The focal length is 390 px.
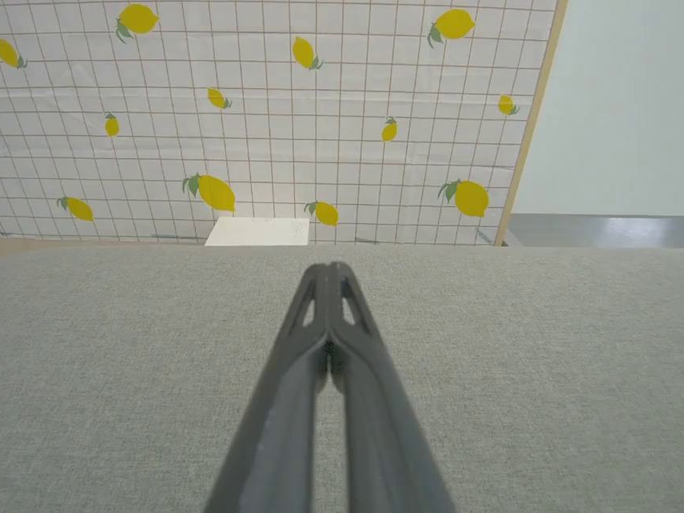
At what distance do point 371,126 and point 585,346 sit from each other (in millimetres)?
657

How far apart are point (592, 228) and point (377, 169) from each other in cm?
75.6

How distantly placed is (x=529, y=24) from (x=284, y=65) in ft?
1.559

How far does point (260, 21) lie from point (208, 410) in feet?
2.416

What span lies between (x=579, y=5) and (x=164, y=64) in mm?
921

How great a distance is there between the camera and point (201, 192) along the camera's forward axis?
91.5 cm

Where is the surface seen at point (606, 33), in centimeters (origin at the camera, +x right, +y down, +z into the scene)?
(61.7, -51.9, 92.9)

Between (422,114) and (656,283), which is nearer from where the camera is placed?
(656,283)

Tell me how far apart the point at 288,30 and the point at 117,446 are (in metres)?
0.757

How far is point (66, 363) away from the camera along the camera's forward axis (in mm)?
266

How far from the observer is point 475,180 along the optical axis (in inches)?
36.35

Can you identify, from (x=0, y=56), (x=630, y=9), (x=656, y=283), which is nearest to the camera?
(x=656, y=283)

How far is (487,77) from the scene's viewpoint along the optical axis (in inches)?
31.71

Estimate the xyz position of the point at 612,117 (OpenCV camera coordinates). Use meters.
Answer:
(0.693, -0.359, 1.039)

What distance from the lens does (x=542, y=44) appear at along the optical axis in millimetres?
776

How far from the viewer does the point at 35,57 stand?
733 millimetres

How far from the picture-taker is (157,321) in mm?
308

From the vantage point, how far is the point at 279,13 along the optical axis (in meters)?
0.724

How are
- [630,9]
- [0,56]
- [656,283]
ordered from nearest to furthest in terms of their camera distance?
[656,283] → [0,56] → [630,9]

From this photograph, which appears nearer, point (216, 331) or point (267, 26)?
point (216, 331)

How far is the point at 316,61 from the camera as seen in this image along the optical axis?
77.3 centimetres

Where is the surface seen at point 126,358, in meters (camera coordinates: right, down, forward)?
(-0.155, 0.073, 0.273)

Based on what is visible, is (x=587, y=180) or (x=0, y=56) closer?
(x=0, y=56)
